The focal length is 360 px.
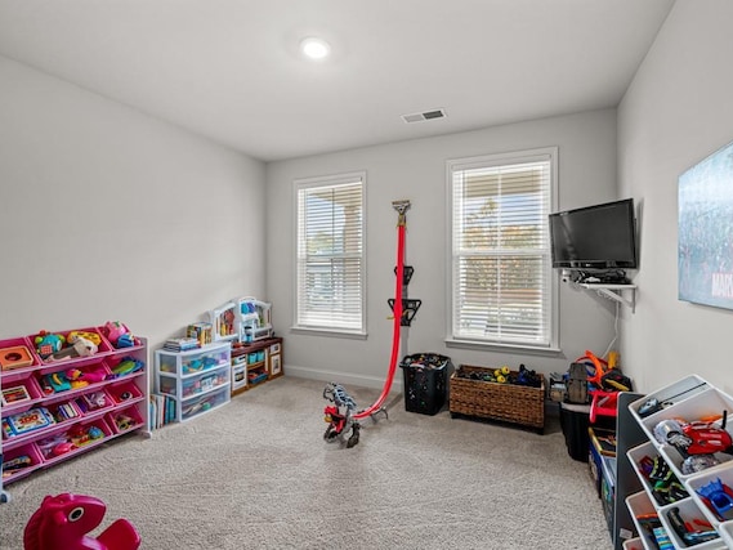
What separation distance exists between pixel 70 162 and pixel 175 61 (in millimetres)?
1144

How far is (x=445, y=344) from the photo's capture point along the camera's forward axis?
365 cm

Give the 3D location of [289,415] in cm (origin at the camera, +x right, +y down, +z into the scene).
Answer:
(-69, 127, 332)

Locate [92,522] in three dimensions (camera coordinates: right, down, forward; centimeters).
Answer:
(-99, 89, 134)

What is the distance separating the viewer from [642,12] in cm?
188

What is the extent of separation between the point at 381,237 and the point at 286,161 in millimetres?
1638

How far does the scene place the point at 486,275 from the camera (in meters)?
3.50

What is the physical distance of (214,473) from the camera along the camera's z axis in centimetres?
240

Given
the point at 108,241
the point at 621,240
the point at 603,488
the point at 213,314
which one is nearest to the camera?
the point at 603,488

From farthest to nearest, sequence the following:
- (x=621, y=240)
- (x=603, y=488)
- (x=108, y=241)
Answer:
(x=108, y=241), (x=621, y=240), (x=603, y=488)

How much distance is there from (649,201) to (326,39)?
84.9 inches

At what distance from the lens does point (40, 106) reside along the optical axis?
8.55 feet

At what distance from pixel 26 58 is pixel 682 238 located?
13.0 feet

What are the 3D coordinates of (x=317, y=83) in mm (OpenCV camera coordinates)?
(-356, -1416, 2692)

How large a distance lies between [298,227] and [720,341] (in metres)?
3.95

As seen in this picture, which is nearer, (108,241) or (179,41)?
(179,41)

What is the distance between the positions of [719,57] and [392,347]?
3174mm

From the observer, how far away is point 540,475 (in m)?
2.28

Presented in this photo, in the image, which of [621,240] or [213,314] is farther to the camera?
[213,314]

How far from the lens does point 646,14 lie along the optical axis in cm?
190

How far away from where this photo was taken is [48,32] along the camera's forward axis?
7.22ft

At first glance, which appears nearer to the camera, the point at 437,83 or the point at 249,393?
the point at 437,83

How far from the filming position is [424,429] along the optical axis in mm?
2987
